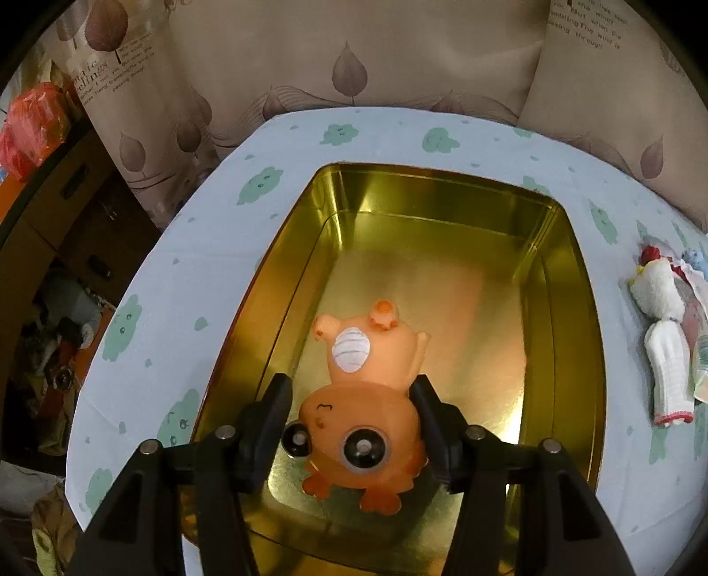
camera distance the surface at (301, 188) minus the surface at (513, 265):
7 centimetres
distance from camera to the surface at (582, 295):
11 centimetres
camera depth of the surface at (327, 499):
12 centimetres
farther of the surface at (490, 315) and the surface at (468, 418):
the surface at (490, 315)
